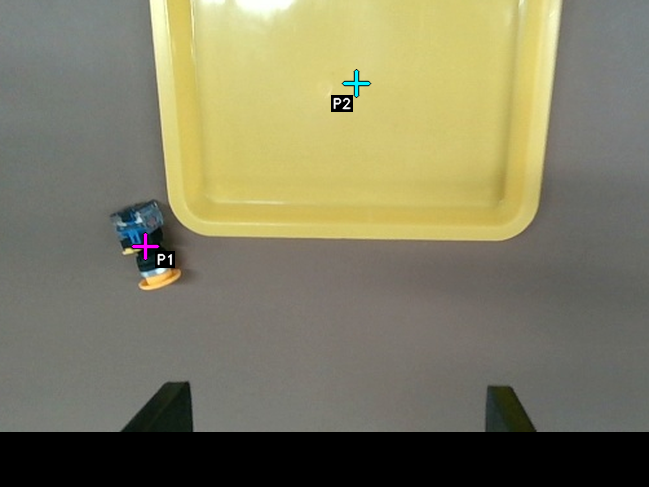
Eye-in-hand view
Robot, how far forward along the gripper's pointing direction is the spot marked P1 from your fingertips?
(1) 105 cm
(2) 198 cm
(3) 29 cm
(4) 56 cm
3

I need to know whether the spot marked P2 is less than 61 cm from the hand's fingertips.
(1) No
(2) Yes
2

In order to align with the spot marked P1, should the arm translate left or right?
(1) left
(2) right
1

